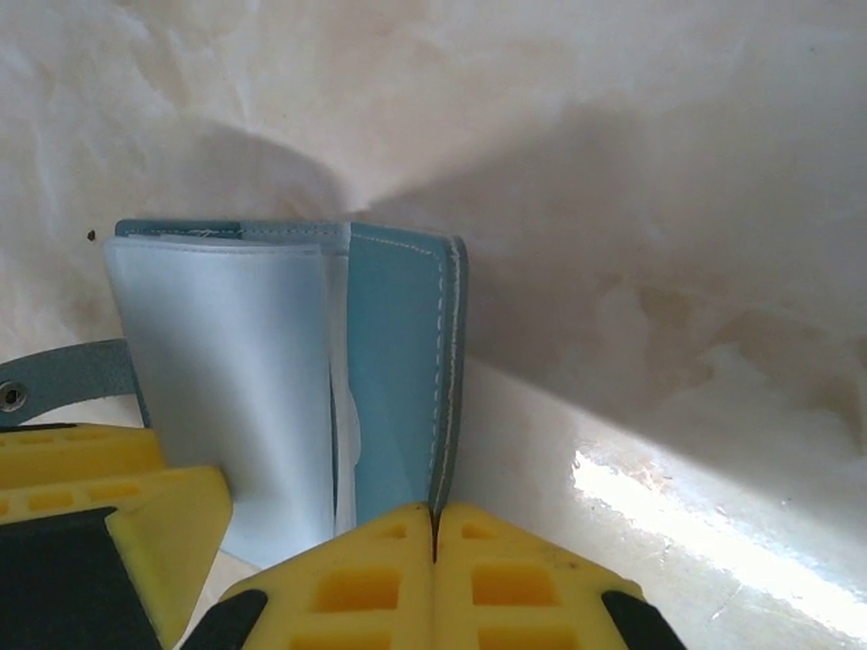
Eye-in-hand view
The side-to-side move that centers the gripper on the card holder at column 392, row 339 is 1 cm left.
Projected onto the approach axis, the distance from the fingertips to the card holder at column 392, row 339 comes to 4 cm.
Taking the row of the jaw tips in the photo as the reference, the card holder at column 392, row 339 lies above it.
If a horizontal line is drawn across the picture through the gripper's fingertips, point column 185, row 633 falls below it.
